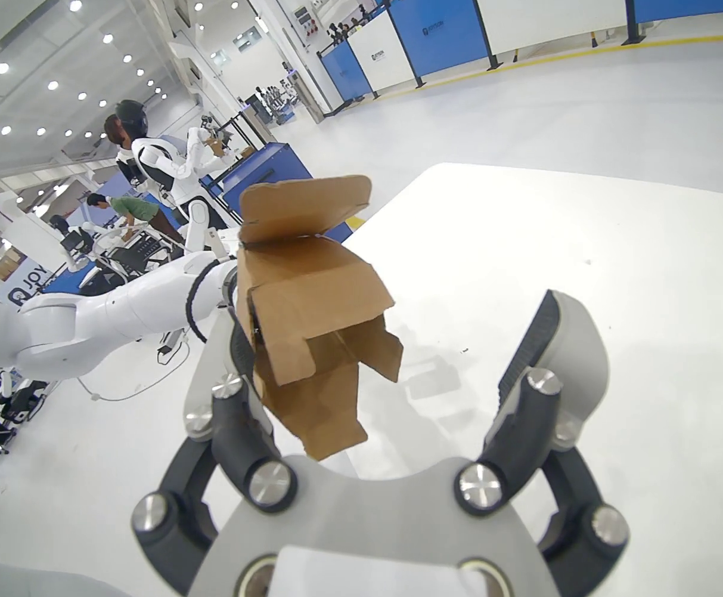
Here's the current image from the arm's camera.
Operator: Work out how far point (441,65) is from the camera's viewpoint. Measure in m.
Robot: ~3.80 metres
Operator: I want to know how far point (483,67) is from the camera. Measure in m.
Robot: ~3.55 metres
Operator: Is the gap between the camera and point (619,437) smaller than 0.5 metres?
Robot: yes
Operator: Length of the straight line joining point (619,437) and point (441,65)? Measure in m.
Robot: ~5.01 metres
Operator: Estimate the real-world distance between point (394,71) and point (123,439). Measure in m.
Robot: ~5.67 metres
